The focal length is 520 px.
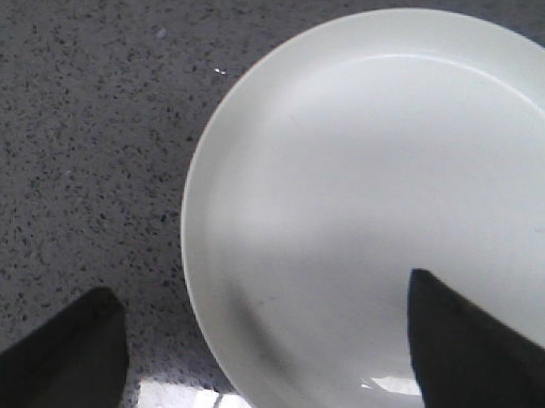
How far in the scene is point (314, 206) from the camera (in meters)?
0.229

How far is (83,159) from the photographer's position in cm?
24.1

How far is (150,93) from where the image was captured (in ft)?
0.806

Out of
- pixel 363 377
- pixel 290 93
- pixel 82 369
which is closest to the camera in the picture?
pixel 82 369

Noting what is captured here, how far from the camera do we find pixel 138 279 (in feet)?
0.752

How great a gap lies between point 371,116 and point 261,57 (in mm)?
59

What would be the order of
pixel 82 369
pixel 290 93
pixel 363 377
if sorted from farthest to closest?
pixel 290 93 > pixel 363 377 > pixel 82 369

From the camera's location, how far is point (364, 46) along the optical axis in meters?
0.233

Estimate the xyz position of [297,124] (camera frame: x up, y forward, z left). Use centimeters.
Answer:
(3.6, 23.5, -1.1)

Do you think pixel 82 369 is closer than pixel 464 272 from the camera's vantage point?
Yes

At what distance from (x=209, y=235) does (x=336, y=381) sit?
0.079 meters

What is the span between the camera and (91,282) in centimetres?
23.0

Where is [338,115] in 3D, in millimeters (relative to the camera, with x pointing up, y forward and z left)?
(40, 236, -30)

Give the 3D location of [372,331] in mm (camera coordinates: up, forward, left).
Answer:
(-52, 217, -41)

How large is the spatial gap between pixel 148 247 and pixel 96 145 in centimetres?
5.4

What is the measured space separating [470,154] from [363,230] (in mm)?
57

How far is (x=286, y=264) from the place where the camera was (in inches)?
8.89

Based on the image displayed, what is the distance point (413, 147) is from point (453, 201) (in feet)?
0.094

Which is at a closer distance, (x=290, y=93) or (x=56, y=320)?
(x=56, y=320)

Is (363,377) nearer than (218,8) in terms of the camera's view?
Yes

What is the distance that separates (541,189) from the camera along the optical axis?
0.224 metres

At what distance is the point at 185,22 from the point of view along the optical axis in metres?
0.252

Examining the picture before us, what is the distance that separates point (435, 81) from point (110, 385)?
0.191 meters
